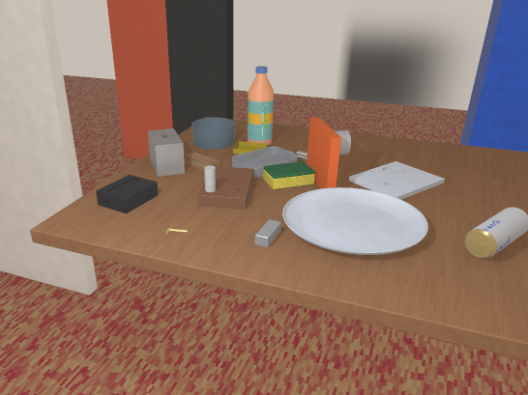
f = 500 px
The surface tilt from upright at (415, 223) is 69°.
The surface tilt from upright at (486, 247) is 0°.
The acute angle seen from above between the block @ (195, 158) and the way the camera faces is 49°.
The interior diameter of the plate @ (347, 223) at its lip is 0.260 m.
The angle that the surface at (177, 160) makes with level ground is 90°.
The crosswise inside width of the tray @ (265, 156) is 0.096 m.
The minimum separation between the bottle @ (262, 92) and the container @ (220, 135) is 0.033 m.
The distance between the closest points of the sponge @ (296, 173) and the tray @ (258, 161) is 0.015 m.
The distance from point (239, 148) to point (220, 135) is 0.061 m.
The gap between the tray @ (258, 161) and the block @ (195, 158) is 0.033 m.
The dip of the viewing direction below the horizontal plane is 25°.
